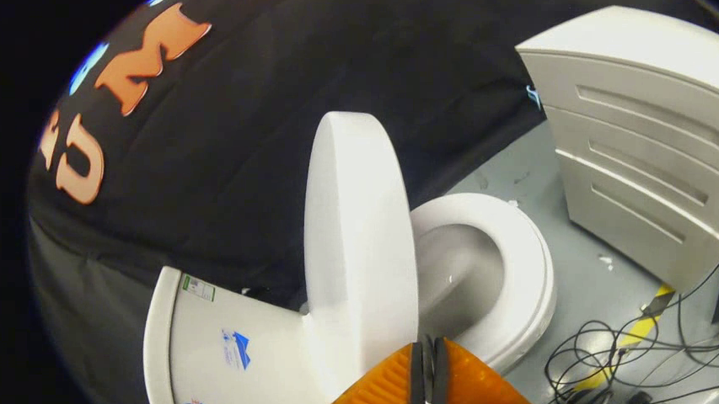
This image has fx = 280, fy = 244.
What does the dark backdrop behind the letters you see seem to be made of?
Black fabric.
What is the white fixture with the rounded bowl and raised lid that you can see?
A toilet.
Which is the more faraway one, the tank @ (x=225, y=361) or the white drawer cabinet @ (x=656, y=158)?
The tank.
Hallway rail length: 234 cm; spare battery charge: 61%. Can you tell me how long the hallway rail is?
The hallway rail is 234 cm long.
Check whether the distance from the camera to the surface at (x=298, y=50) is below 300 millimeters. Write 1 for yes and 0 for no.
0
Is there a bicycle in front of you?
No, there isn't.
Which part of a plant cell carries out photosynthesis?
The chloroplast.
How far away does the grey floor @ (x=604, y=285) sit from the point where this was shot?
469 millimeters.
